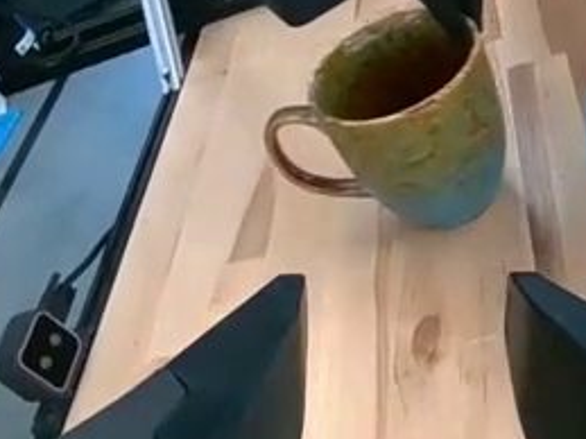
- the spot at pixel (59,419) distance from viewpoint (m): 0.502
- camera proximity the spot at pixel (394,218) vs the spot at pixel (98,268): spot at pixel (394,218)
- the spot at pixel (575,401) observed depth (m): 0.080
